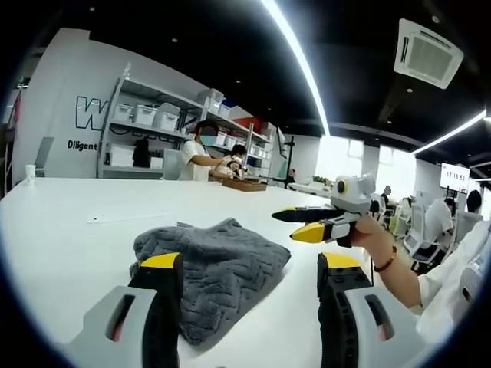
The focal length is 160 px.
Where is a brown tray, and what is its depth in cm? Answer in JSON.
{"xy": [244, 185], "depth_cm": 123.9}
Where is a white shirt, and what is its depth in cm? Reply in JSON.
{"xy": [196, 172], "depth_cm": 148.3}
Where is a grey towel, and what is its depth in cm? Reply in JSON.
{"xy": [232, 264], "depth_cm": 19.7}
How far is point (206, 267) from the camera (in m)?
0.19
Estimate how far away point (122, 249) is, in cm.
21.9
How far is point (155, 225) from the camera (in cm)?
36.7
